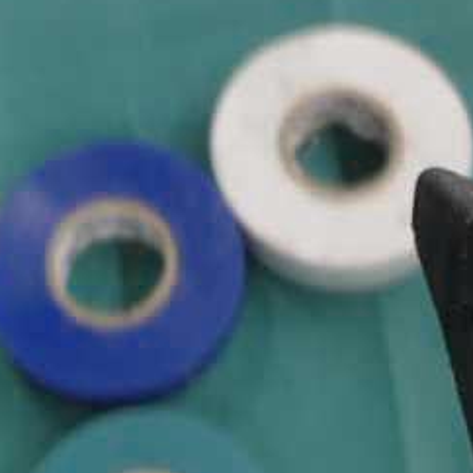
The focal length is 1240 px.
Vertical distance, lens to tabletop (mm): 346
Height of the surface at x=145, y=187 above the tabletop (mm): 18
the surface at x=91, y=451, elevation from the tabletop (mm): 18
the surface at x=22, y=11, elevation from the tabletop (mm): 0
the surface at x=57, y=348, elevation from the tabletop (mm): 18
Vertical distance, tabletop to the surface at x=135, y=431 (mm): 18
